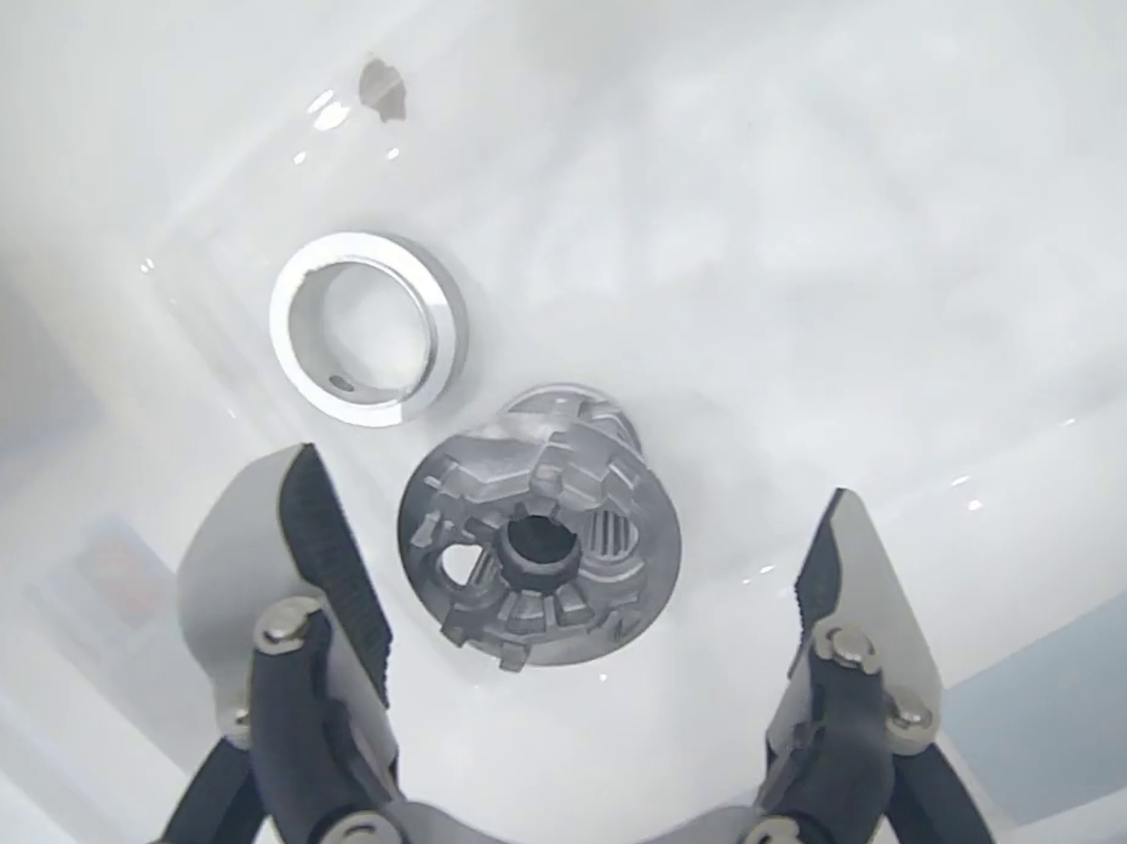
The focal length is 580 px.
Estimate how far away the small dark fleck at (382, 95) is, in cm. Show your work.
Real span ≈ 1.3 cm
Endpoints: (382, 59), (382, 121)
Span in the image = 121 - 59 = 62 px
Depth = focal length × real span / span in the image = 580 × 1.3 / 62 = 12.2 cm
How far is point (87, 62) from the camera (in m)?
0.134
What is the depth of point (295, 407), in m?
0.164
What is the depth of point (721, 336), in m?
0.145
